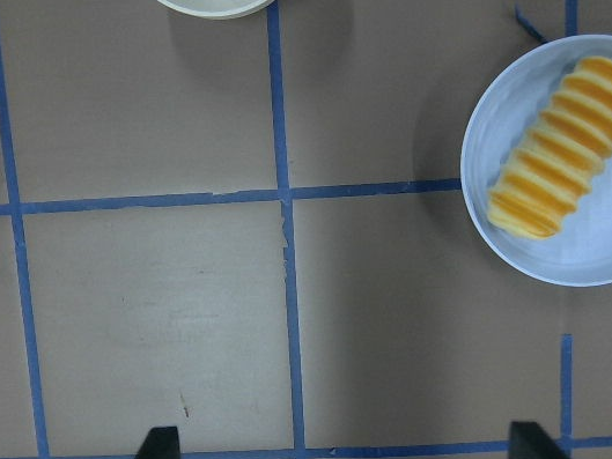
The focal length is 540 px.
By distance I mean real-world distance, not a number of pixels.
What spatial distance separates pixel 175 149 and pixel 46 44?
0.141 m

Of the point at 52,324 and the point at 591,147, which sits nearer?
the point at 591,147

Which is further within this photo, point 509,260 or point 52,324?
point 52,324

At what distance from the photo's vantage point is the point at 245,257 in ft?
1.559

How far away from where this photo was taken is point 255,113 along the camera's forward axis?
461mm

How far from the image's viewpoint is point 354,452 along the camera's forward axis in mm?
491

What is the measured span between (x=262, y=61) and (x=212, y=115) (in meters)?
0.062

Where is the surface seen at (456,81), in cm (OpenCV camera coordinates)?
(12.6, -12.4, 45.3)

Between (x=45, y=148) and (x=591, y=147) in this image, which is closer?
(x=591, y=147)

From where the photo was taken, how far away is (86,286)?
0.482 m

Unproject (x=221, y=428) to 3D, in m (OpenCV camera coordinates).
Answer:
(-0.079, 0.185, 0.494)

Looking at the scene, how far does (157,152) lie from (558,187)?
329mm

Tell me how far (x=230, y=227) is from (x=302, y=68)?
0.149m

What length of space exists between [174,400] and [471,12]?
0.429 m

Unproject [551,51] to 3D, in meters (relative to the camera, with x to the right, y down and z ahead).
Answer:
(0.193, -0.140, 0.425)

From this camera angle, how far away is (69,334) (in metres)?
0.488

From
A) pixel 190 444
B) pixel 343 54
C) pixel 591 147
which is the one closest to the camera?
pixel 591 147

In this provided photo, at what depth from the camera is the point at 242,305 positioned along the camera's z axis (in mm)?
480

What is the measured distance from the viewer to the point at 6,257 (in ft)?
1.580

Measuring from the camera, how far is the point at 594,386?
1.571 feet

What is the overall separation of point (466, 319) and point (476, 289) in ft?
0.093

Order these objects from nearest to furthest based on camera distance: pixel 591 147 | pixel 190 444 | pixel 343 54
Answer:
pixel 591 147, pixel 343 54, pixel 190 444

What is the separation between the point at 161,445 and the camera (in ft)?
0.427
